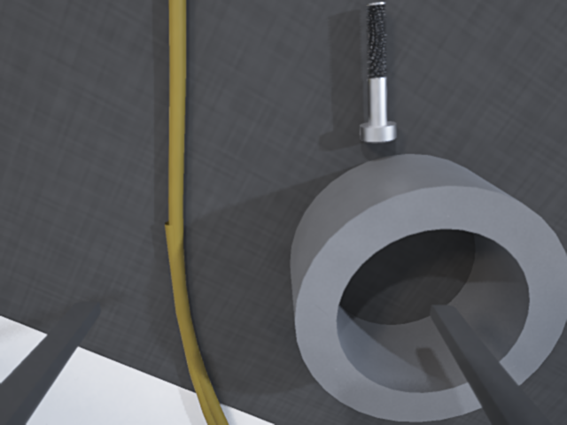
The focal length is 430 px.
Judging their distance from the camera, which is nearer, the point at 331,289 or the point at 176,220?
the point at 331,289

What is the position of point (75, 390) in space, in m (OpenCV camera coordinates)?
(-0.116, 0.100, 0.241)

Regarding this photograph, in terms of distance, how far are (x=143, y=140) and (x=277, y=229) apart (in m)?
0.07

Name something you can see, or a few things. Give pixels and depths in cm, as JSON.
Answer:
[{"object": "bolt", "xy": [376, 81], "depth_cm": 17.2}]

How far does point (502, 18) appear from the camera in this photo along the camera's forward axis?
17.5 cm

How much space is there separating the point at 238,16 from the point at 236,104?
0.113 ft

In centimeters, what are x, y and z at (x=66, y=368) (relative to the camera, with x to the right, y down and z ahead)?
(-11.8, 8.6, 23.5)

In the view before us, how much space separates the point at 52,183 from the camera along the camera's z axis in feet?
0.64

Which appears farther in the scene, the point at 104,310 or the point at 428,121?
the point at 104,310

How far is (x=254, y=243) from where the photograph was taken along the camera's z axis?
209mm

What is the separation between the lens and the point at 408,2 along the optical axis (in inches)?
6.79

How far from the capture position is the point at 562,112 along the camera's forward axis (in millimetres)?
190

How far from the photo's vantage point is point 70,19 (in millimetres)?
172

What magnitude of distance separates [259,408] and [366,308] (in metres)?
0.09

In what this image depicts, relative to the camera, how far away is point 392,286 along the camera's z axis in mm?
219

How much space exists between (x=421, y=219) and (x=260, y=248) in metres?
0.08

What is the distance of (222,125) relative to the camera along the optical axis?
18.8 centimetres

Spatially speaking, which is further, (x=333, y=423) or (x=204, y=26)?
(x=333, y=423)
